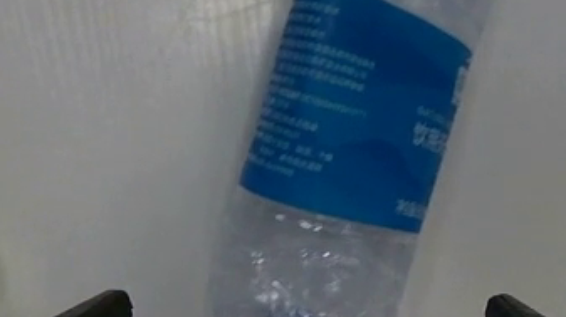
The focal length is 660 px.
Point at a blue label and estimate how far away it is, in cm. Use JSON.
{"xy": [358, 111], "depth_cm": 18.3}
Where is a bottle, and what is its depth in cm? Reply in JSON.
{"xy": [392, 2], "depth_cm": 18.8}
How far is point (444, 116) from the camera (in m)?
0.209
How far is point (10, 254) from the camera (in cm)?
22.8
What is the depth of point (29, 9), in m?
0.217
